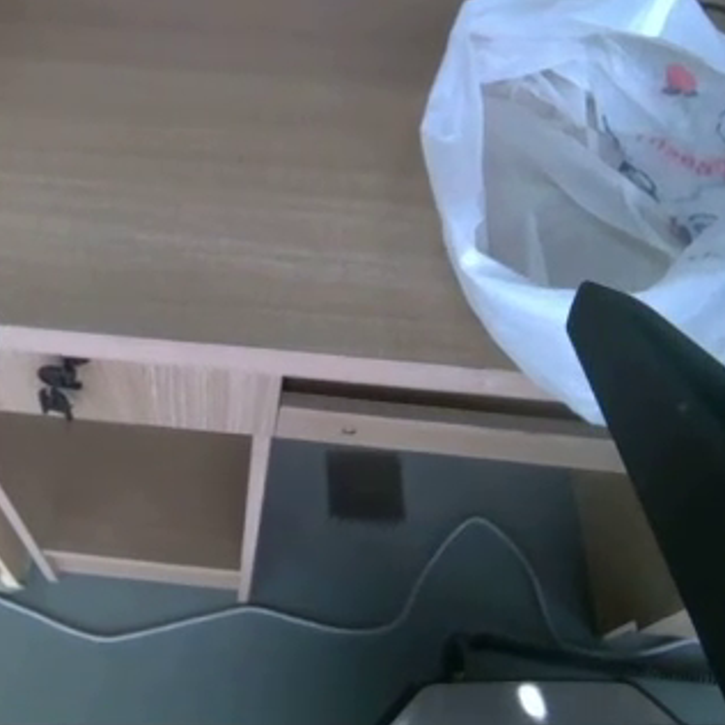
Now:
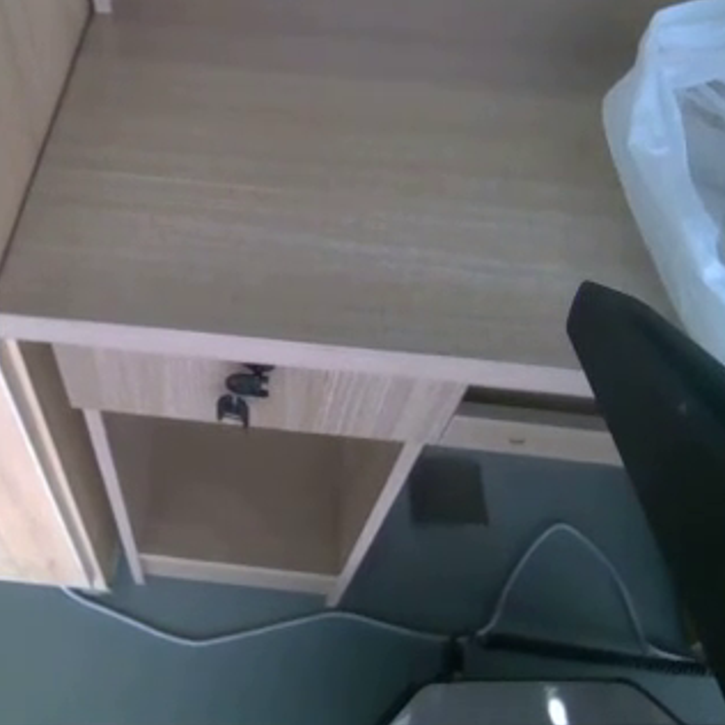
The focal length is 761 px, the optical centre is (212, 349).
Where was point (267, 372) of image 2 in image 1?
[79, 365]
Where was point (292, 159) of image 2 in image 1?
[118, 152]
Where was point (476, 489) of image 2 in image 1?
[395, 485]
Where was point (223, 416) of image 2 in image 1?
[47, 408]
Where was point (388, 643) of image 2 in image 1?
[297, 638]
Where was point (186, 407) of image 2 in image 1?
[16, 400]
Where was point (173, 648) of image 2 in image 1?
[81, 645]
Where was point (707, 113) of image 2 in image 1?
[542, 103]
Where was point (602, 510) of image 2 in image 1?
[517, 504]
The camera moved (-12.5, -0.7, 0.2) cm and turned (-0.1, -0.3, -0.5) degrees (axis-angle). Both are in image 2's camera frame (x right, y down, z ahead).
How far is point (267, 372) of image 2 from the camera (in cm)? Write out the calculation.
In image 1: (79, 365)
Lens distortion: small
Corrected for the turn = (79, 365) rotated by (0.1, 0.3, 0.5) degrees = (83, 363)
Parallax in x = 83 - 267 = -184 px
Pixels from centre = 83 - 212 = -129 px
Depth = (focal length * move right - pixels from centre * move ahead) / parallax = (761 * (-12.5) - (-129) * 0.2) / (-184) = (-9512.5 - (-25.8)) / (-184) = -9486.7 / (-184) = 51.6 cm
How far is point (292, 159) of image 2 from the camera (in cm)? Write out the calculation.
In image 1: (118, 152)
Lens distortion: small
Corrected for the turn = (118, 152) rotated by (0.1, 0.3, 0.5) degrees = (124, 150)
Parallax in x = 124 - 292 = -168 px
Pixels from centre = 124 - 212 = -88 px
Depth = (focal length * move right - pixels from centre * move ahead) / parallax = (761 * (-12.5) - (-88) * 0.2) / (-168) = (-9512.5 - (-17.6)) / (-168) = -9494.9 / (-168) = 56.5 cm
